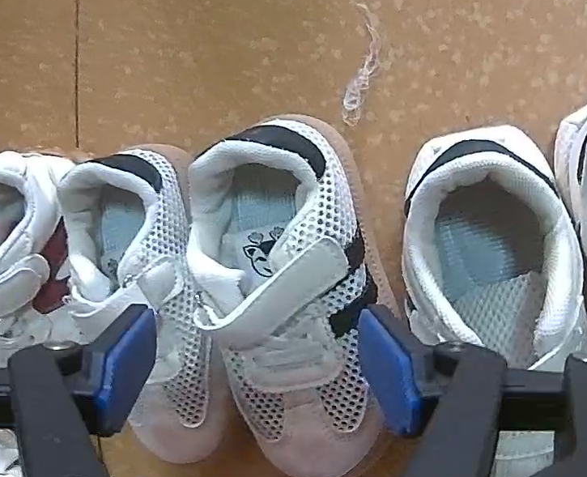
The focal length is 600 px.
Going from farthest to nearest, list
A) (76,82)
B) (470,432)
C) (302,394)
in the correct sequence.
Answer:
(76,82) > (302,394) > (470,432)

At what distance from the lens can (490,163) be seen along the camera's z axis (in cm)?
17.6

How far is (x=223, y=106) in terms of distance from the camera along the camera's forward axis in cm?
28.8

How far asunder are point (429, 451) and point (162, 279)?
168mm

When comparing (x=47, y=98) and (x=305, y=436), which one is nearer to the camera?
(x=305, y=436)

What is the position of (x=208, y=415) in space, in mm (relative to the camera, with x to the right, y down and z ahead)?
(-36, 77, 246)

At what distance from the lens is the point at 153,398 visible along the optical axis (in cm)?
24.3

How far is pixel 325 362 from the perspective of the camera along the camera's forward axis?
0.662ft

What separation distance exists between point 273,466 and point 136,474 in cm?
8.7

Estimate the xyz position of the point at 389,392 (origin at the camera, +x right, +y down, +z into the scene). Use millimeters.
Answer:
(18, 29, 106)

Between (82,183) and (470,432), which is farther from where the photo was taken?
(82,183)

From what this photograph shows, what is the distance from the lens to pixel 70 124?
0.327m

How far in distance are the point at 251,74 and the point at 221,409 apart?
16.0 cm

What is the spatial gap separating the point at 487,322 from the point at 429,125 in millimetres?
92

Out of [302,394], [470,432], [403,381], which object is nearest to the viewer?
[470,432]

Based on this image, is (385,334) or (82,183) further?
(82,183)

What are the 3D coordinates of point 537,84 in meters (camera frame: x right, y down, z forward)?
(0.105, -0.063, 0.230)

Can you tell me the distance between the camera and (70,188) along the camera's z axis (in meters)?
0.245

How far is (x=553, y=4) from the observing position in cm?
22.6

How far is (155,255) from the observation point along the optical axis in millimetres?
224

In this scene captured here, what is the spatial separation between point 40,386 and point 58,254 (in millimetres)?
193

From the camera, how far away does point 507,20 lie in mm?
234

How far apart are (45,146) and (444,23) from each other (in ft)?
0.790
